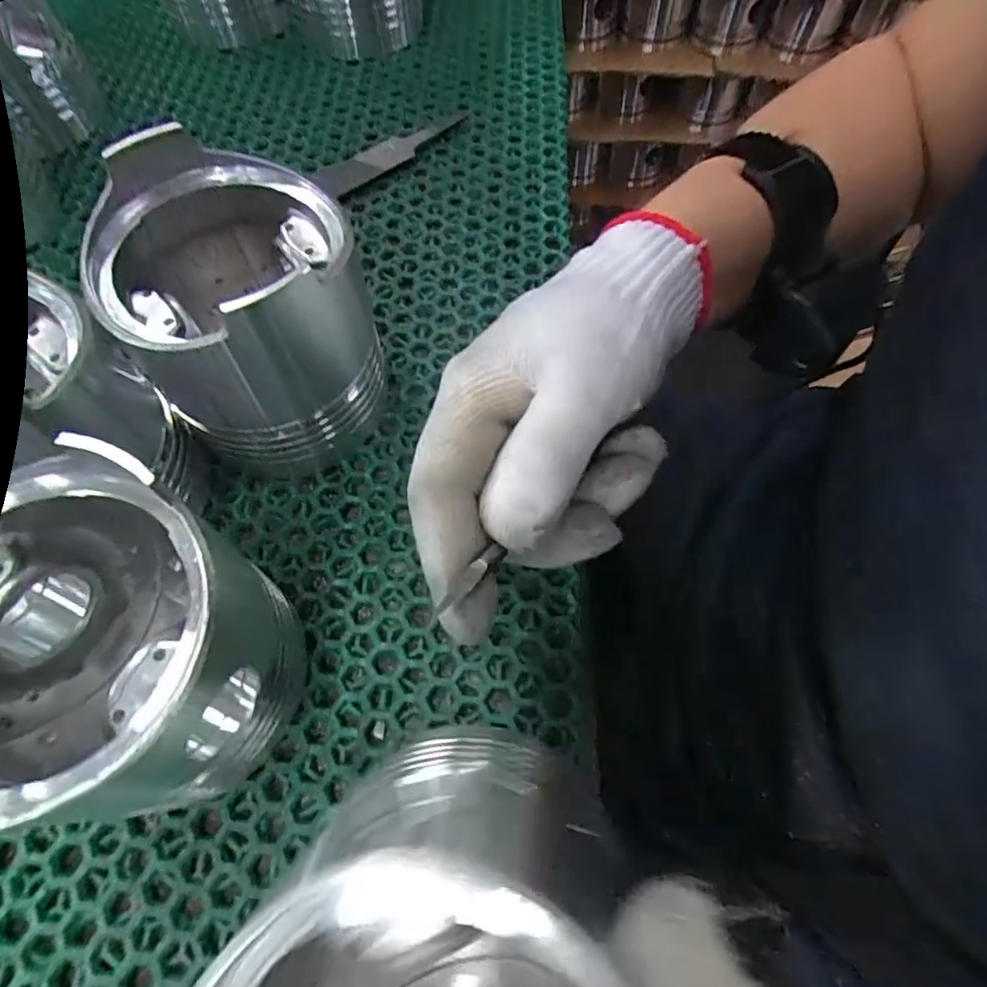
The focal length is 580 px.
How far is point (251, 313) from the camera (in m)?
0.178
